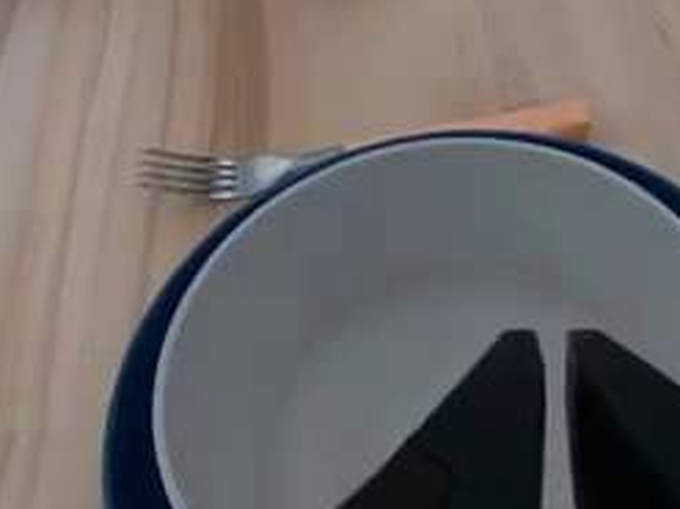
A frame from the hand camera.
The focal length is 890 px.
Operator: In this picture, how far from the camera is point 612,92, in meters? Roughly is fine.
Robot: approximately 0.40 metres
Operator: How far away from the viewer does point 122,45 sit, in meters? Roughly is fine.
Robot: approximately 0.49 metres
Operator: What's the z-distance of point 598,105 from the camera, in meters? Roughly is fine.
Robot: approximately 0.39 metres
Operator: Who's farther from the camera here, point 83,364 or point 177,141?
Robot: point 177,141
